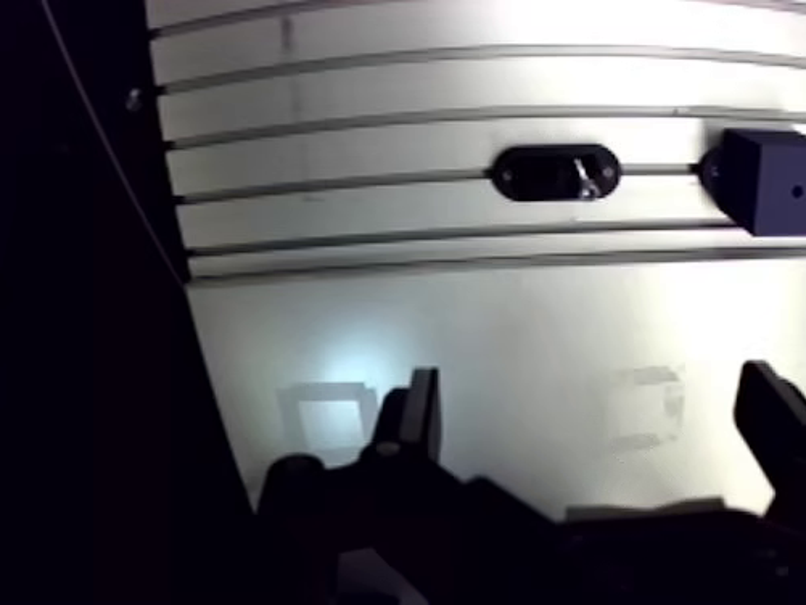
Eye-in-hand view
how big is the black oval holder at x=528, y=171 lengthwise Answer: Best guess, 11.0 centimeters.
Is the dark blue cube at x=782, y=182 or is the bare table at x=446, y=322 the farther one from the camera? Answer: My answer is the bare table.
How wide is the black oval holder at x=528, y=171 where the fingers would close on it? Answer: Maybe 4.6 centimeters.
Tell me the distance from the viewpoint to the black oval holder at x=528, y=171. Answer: Approximately 48.0 centimeters.
